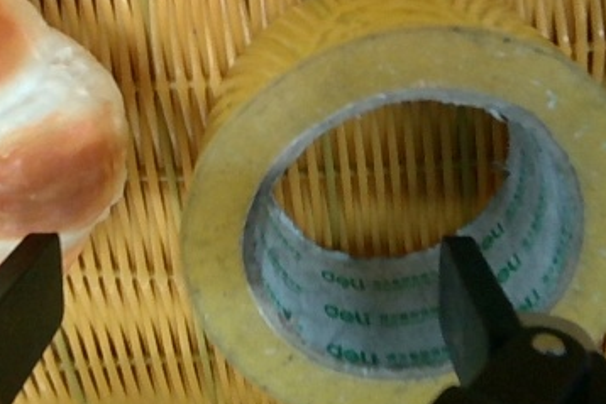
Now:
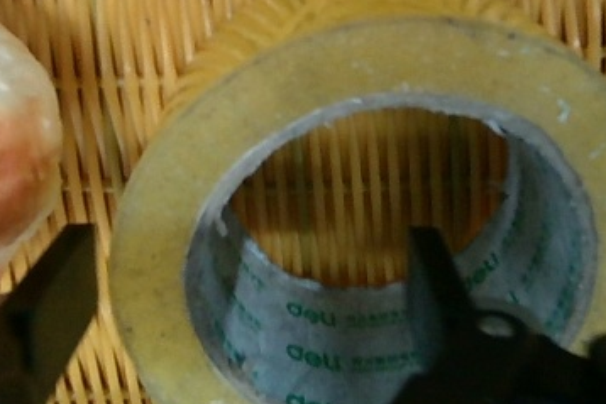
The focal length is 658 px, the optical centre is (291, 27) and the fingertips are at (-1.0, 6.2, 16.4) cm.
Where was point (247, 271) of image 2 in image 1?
[286, 244]
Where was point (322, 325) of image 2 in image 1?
[352, 289]
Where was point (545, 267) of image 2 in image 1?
[542, 231]
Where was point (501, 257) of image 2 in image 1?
[506, 226]
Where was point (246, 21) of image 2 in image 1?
[282, 30]
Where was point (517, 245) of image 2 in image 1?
[518, 215]
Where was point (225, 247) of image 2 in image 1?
[269, 223]
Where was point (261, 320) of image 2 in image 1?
[301, 284]
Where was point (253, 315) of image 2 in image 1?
[294, 280]
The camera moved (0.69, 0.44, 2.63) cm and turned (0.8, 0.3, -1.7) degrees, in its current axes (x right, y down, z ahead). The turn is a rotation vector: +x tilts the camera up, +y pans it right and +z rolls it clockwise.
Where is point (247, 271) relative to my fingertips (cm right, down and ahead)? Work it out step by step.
Match in image 1: (286, 244)
Lens distortion: small
Without the rotation = (286, 244) rotated by (-0.8, -0.3, 1.7) degrees = (276, 254)
Disparity in x = 276 − 247 = 29 px
Pixels from centre = 276 − 291 = -15 px
Depth = (focal length × move right − pixels from centre × move ahead) / disparity = (658 × 0.69 − (-15) × 2.63) / 29 = (454.02 − (-39.45)) / 29 = 493.47 / 29 = 17.0 cm
Right of the camera = (x − centre x) × depth / focal length = (247 − 291) × 17.0 / 658 = -1.1 cm
Down from the camera = (y − centre y) × depth / focal length = (271 − 27) × 17.0 / 658 = 6.3 cm
From the fingertips = (right, down, depth) − fingertips = (-1.1, 6.3, 17.0) − (-1.0, 6.2, 16.4) = (-0.1, 0.1, 0.6) cm
If I closed now, would that point be between the fingertips? maybe
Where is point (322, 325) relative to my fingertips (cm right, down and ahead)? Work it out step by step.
Match in image 1: (352, 289)
Lens distortion: small
Without the rotation = (352, 289) rotated by (-0.8, -0.3, 1.7) degrees = (341, 301)
Disparity in y = 301 − 325 = -24 px
Pixels from centre = 301 − 27 = 274 px
Depth = (focal length × move down − pixels from centre × move ahead) / disparity = (658 × 0.44 − 274 × 2.63) / (-24) = (289.52 − 720.62) / (-24) = -431.1 / (-24) = 18.0 cm
Right of the camera = (x − centre x) × depth / focal length = (322 − 291) × 18.0 / 658 = 0.8 cm
Down from the camera = (y − centre y) × depth / focal length = (325 − 27) × 18.0 / 658 = 8.2 cm
From the fingertips = (right, down, depth) − fingertips = (0.8, 8.2, 18.0) − (-1.0, 6.2, 16.4) = (1.8, 2.0, 1.6) cm
If I closed now, would that point be between the fingertips? no
